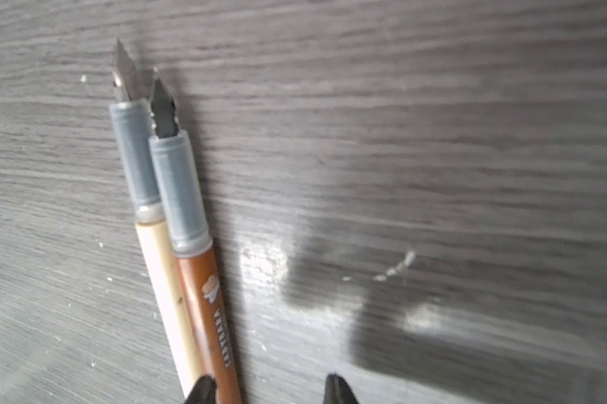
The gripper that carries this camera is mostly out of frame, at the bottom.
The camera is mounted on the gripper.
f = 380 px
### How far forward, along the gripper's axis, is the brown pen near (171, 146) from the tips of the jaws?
about 0.027 m

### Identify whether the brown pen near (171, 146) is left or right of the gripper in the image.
left

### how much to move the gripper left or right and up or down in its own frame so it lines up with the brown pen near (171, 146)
0.029 m to the left, then 0.051 m up

